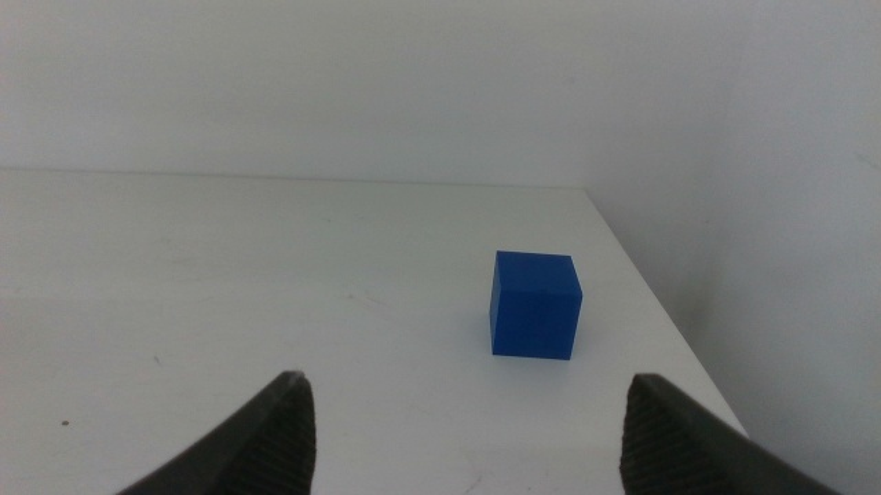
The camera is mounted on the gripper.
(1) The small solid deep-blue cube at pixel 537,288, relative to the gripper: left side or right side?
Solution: Right!
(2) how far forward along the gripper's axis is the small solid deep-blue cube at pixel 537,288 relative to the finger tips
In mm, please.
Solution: 241 millimetres or so.
